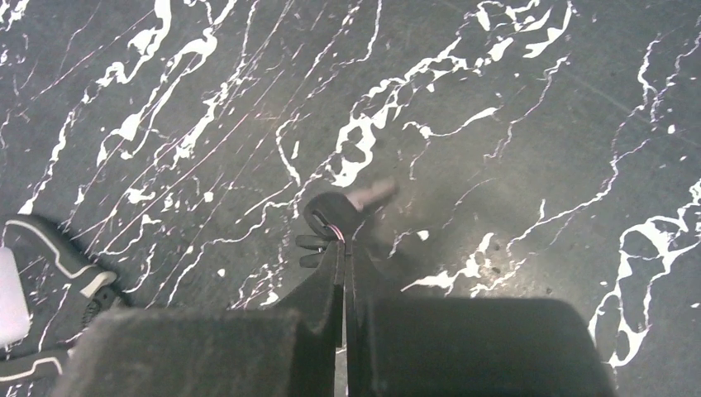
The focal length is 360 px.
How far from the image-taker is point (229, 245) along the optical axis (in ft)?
0.732

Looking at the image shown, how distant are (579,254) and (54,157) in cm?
34.6

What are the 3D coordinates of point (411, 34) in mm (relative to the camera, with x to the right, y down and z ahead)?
(35, -98, 208)

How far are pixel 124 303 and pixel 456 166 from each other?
0.226m

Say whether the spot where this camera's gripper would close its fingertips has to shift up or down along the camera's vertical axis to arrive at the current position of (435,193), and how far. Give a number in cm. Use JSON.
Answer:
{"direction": "up", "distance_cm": 2.3}

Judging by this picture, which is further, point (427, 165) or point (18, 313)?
point (18, 313)

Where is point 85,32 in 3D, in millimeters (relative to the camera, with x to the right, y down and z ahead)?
(-194, -124, 259)

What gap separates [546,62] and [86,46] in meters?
0.308

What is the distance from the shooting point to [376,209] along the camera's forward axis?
205 mm

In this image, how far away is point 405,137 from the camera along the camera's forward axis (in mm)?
204

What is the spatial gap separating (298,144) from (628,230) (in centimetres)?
18.3

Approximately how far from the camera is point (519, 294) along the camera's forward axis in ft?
0.610

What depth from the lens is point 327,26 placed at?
21.9 centimetres

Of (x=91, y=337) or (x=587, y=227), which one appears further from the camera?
(x=587, y=227)

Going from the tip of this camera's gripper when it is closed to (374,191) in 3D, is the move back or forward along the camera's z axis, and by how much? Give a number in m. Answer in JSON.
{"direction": "forward", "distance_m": 0.057}

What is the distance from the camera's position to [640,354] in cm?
17.3

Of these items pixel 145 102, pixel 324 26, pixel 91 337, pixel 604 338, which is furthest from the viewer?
pixel 145 102

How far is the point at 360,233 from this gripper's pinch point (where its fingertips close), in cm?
5.8

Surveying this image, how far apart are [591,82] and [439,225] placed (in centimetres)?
10.9

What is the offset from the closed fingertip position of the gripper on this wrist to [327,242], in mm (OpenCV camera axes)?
(-5, 5, 50)

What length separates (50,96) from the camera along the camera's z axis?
262 millimetres

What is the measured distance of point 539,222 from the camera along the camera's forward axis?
0.611 feet

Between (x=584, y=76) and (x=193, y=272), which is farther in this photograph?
(x=193, y=272)

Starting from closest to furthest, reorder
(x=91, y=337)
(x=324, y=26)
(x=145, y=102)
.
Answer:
(x=91, y=337) < (x=324, y=26) < (x=145, y=102)

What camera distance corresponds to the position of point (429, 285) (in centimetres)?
19.6

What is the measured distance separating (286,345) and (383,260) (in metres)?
0.170

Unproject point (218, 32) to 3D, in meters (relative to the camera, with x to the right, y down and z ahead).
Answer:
(-0.088, -0.112, 0.235)
